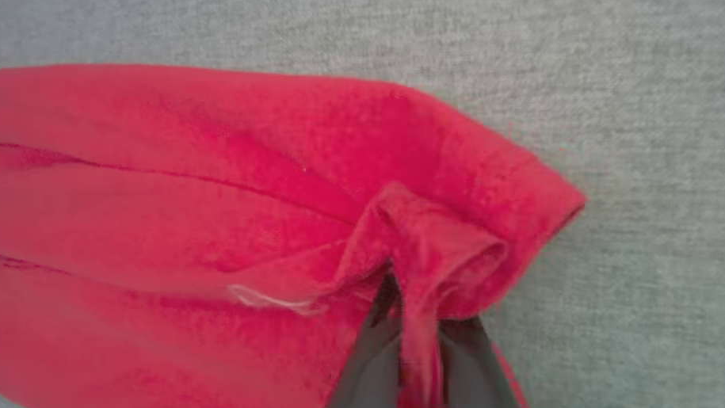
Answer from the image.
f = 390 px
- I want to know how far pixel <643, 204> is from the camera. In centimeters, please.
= 7.5
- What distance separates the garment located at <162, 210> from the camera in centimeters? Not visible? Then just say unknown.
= 13.3
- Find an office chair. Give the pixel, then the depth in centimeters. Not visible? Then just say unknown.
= unknown
